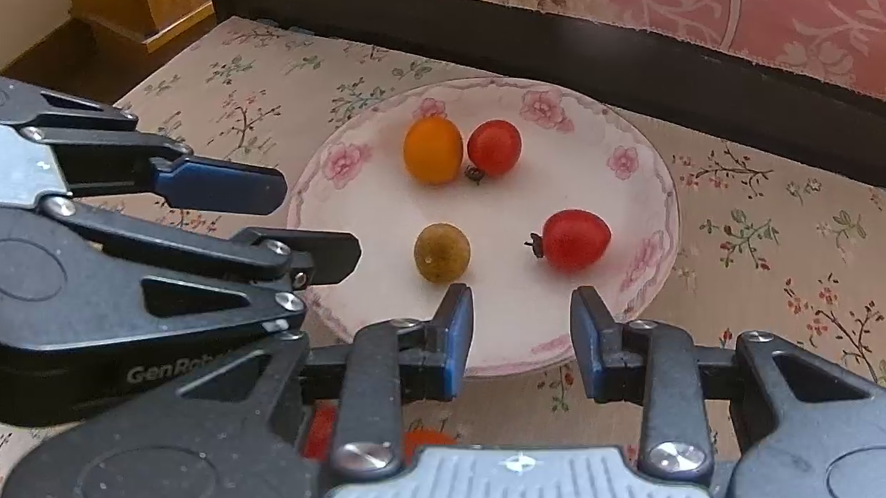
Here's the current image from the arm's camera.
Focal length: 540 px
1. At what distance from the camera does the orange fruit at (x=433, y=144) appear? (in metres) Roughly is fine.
0.27 metres
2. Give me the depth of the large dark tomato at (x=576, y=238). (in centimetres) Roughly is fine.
23 centimetres
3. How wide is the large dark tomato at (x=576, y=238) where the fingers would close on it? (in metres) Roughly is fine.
0.03 metres
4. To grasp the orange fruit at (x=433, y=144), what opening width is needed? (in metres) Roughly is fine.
0.03 metres
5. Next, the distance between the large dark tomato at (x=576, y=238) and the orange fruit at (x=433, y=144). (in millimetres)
89 millimetres
